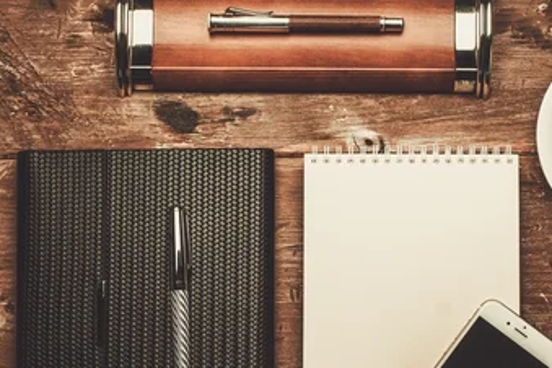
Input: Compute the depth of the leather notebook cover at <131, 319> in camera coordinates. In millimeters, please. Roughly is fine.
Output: About 990 millimeters.
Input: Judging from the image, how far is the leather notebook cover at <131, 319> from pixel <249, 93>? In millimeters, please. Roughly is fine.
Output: About 181 millimeters.
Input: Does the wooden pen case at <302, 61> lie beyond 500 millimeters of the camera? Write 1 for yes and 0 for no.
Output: 1
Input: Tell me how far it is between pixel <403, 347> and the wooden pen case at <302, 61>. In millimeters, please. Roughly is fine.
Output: About 212 millimeters.
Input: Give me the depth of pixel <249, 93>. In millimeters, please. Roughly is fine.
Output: About 1011 millimeters.
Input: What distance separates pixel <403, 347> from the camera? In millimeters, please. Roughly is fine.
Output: About 995 millimeters.
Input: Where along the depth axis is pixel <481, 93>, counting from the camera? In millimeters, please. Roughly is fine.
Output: About 1005 millimeters.
